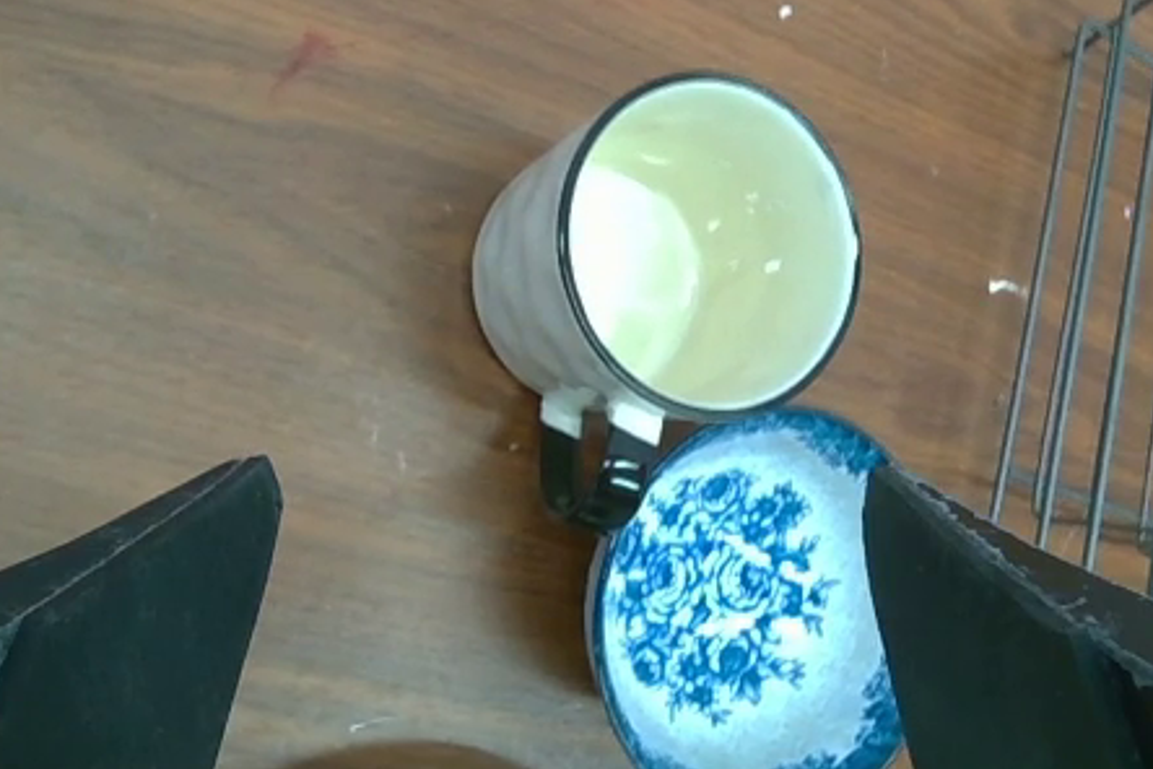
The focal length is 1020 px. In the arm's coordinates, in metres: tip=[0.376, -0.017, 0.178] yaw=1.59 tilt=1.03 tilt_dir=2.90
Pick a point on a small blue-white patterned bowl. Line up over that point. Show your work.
Small blue-white patterned bowl: at (736, 645)
Going straight down, the gripper lands at: (361, 464)
Gap right in the image ~ 0.119 m
Gap up in the image ~ -0.058 m
Image right, in the arm's axes = (cos(yaw), sin(yaw)) = (cos(1.59), sin(1.59)) = (-0.019, 1.000)
Image up, in the arm's axes = (-sin(yaw), cos(yaw)) = (-1.000, -0.019)
Move = gap right * image right + gap up * image up = 0.119 * (-0.019, 1.000) + (-0.058) * (-1.000, -0.019) = (0.056, 0.120) m
Goal = tip + move = (0.376, -0.017) + (0.056, 0.120) = (0.432, 0.103) m
Length of the move = sqrt(0.056**2 + 0.120**2) = 0.132 m
Lined up already (within 0.02 m)? 0.132 >= 0.02, so no
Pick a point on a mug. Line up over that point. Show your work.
Mug: at (666, 268)
Going straight down, the gripper lands at: (361, 464)
Gap right in the image ~ 0.096 m
Gap up in the image ~ 0.065 m
Image right, in the arm's axes = (cos(yaw), sin(yaw)) = (cos(1.59), sin(1.59)) = (-0.019, 1.000)
Image up, in the arm's axes = (-sin(yaw), cos(yaw)) = (-1.000, -0.019)
Move = gap right * image right + gap up * image up = 0.096 * (-0.019, 1.000) + 0.065 * (-1.000, -0.019) = (-0.067, 0.095) m
Goal = tip + move = (0.376, -0.017) + (-0.067, 0.095) = (0.309, 0.078) m
Length of the move = sqrt((-0.067)**2 + 0.095**2) = 0.116 m
Lined up already (within 0.02 m)? 0.116 >= 0.02, so no
